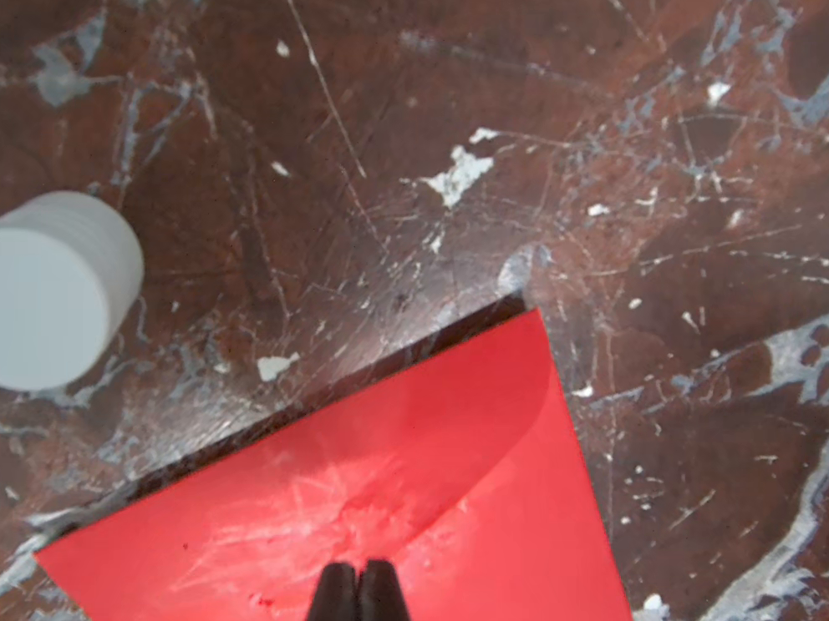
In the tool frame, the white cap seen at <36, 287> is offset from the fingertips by 5cm left, 5cm up and 1cm forward.
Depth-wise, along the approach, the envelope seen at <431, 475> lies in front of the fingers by 3cm.
